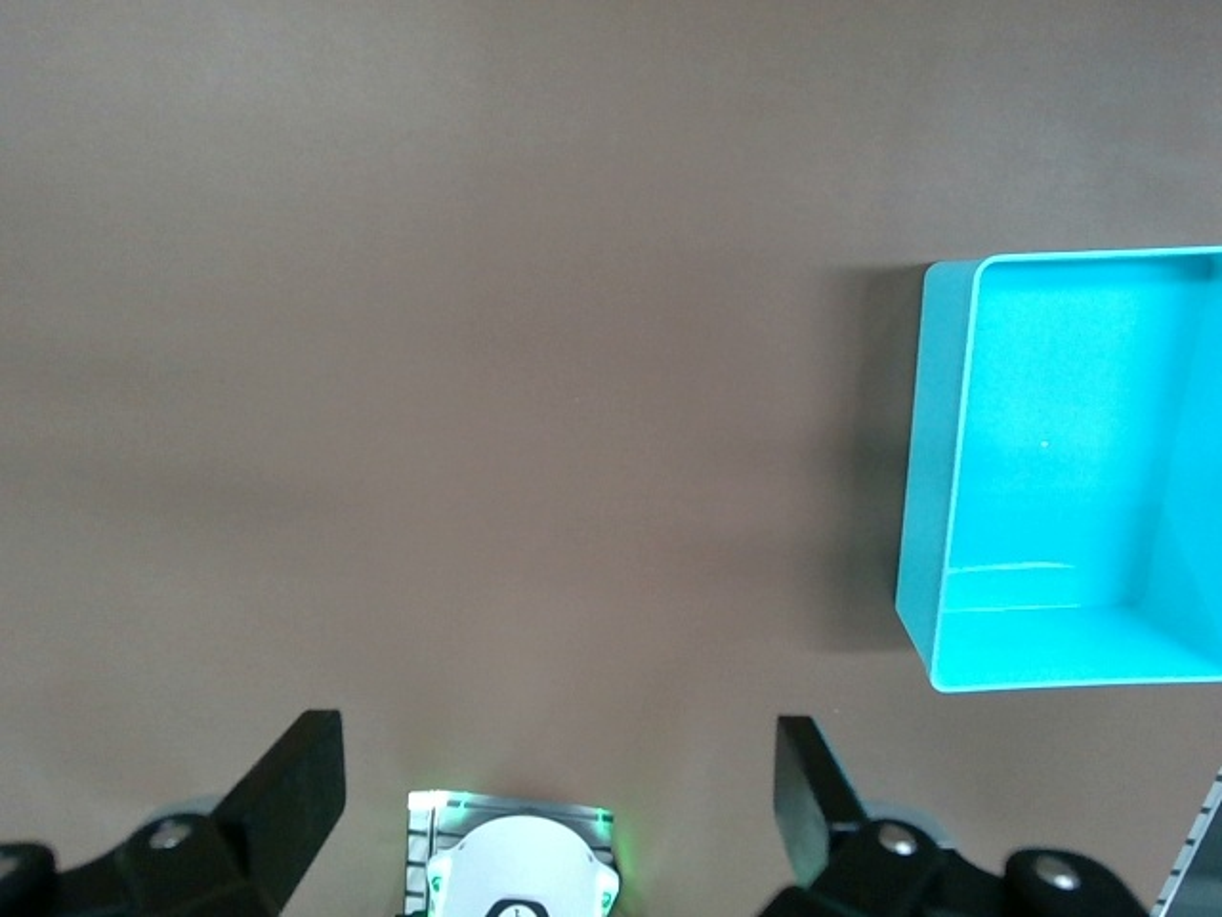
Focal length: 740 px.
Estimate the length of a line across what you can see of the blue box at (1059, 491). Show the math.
Physical size ~ 32.6 cm
Edges: (1059, 255), (1059, 684)
Size in pixels = 684 - 255 = 429 px
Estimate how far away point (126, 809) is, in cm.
71.1
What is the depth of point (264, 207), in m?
0.542
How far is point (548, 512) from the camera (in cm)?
61.9
